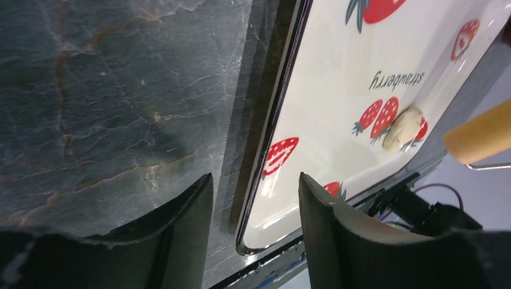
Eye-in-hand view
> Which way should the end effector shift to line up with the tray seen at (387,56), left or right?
right
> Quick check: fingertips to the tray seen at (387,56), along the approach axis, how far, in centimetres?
11.4
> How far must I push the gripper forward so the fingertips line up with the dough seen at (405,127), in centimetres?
13.9
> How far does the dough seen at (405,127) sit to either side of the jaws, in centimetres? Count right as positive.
+18.2
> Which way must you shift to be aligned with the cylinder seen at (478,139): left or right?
right
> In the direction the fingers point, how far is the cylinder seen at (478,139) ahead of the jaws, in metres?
0.084
